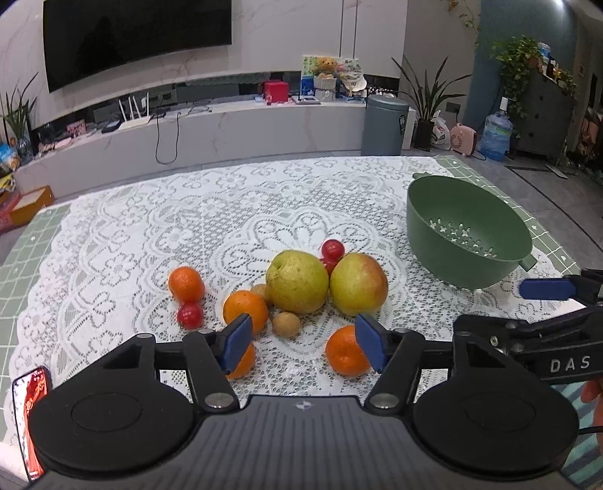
Say the depth of point x=169, y=140. In m, please.
1.37
Which one's further back, point x=384, y=120 or point x=502, y=182?
point x=502, y=182
How far is point x=123, y=282 away from point x=169, y=140 in m?
1.34
Could you estimate how far point x=322, y=192 is from the camera in m?
0.50
Compare the depth of point x=266, y=21 and point x=513, y=96; which is closer to the camera?
point x=266, y=21
